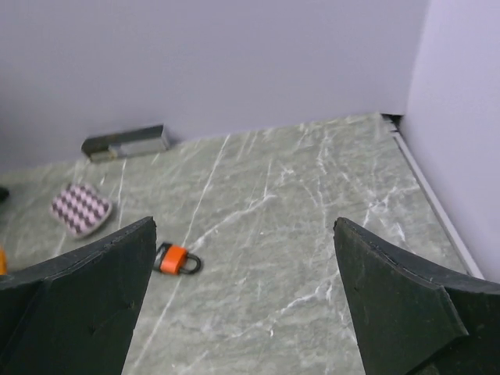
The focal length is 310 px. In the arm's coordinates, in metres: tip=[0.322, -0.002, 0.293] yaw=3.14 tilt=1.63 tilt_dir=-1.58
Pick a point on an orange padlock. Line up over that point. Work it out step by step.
Orange padlock: pixel (173, 257)
Spot straight below the gripper: (296, 370)
Gap right in the picture ≈ -0.172 m
Gap up in the picture ≈ 0.151 m
Picture right, in the arm's axes = (cos(yaw), sin(yaw)) = (cos(3.14), sin(3.14)) = (-1.000, 0.002)
Picture up, in the arm's axes = (-sin(yaw), cos(yaw)) = (-0.002, -1.000)
Move = gap right * picture right + gap up * picture up = -0.172 * (-1.000, 0.002) + 0.151 * (-0.002, -1.000) = (0.172, -0.151) m
Goal = tip + move = (0.322, -0.002) + (0.172, -0.151) = (0.494, -0.153) m
Length of the move = sqrt(0.172^2 + (-0.151)^2) = 0.229 m
Lined up before the move (within 0.02 m)? 0.229 >= 0.02, so no
